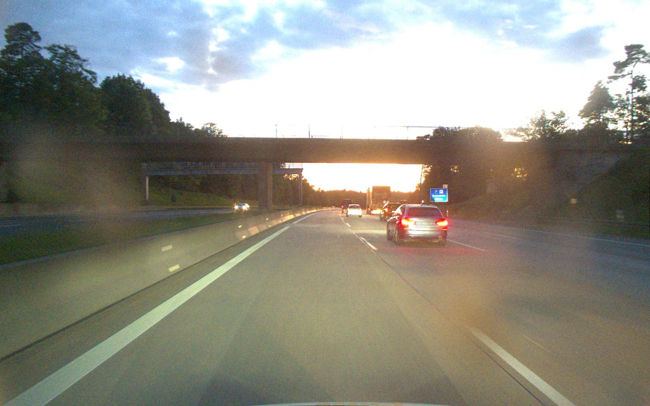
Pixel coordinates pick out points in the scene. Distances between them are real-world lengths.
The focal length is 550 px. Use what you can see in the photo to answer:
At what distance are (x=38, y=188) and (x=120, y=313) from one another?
58.5 meters

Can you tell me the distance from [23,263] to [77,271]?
4.41 feet

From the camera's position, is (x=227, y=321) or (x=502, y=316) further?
(x=502, y=316)

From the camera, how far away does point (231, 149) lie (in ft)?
148

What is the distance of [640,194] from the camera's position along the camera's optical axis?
121ft

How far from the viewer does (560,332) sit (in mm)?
6471

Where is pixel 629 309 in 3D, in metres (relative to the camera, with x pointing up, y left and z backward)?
(-1.53, -4.39, -8.01)

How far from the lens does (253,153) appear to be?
45.2m

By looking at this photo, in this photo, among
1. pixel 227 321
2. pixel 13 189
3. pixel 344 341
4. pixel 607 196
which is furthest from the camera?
pixel 13 189

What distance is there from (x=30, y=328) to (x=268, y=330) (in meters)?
2.51

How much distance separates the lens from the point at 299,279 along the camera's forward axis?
10.6 meters

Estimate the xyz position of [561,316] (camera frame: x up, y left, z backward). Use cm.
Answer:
(-150, -312, -736)

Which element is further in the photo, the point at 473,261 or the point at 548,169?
the point at 548,169

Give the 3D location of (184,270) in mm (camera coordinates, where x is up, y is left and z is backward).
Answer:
(-1436, 3127, -11713)

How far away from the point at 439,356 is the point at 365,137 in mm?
38822

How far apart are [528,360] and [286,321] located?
2900 millimetres

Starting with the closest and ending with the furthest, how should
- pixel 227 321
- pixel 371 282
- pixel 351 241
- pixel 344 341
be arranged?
pixel 344 341, pixel 227 321, pixel 371 282, pixel 351 241

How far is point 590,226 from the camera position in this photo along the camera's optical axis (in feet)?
107

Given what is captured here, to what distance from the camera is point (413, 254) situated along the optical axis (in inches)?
625

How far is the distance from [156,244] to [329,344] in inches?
233

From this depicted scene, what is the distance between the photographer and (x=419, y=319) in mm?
7074

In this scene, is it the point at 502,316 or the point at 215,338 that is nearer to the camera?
the point at 215,338

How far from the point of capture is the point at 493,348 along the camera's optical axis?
570 cm
